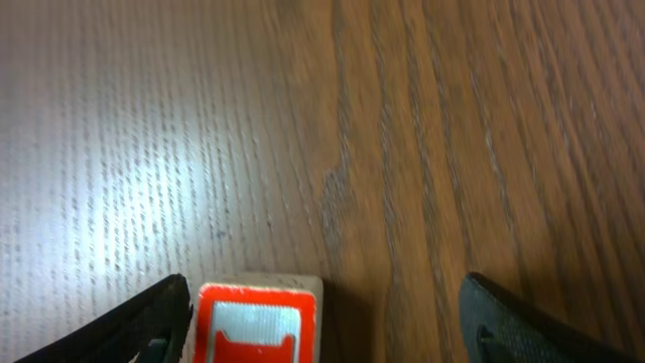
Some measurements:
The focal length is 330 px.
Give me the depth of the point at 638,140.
~4.4 in

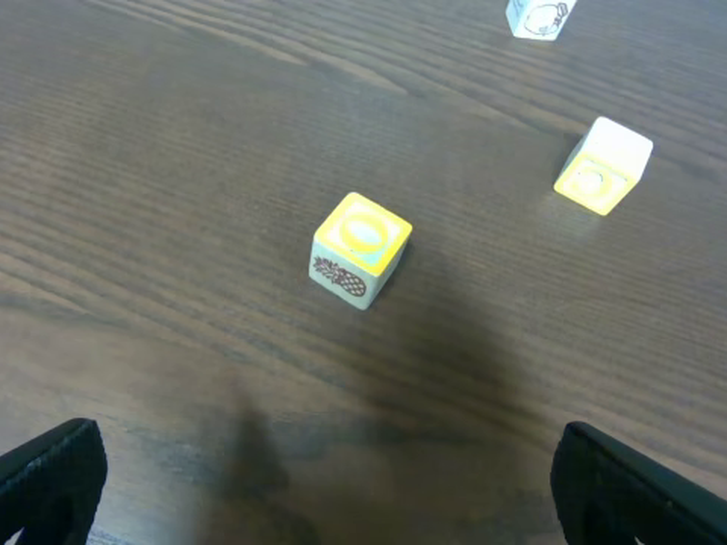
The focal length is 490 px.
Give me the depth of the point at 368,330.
~8.1 in

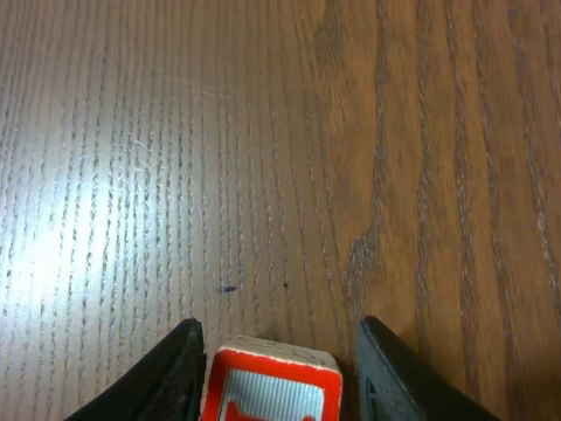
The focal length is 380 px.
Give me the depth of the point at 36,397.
~4.5 in

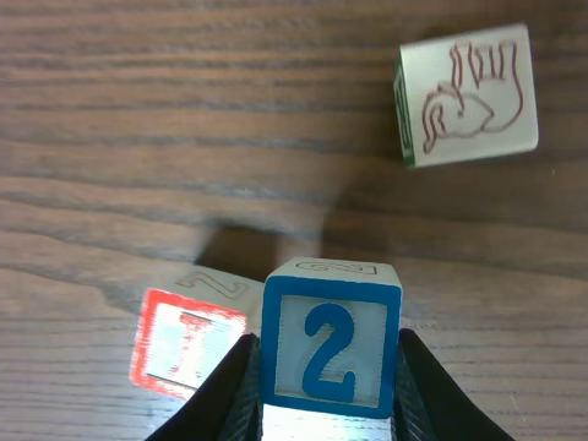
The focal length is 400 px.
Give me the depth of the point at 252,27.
~5.1 in

